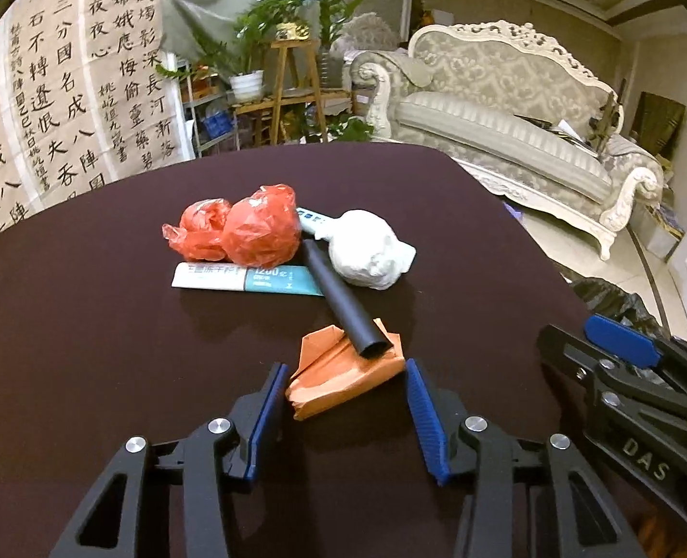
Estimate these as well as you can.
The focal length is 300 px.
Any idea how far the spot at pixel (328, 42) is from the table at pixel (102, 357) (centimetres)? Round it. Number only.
152
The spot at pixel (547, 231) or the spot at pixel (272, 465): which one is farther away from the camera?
spot at pixel (547, 231)
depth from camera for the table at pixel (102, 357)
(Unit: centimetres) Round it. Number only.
12
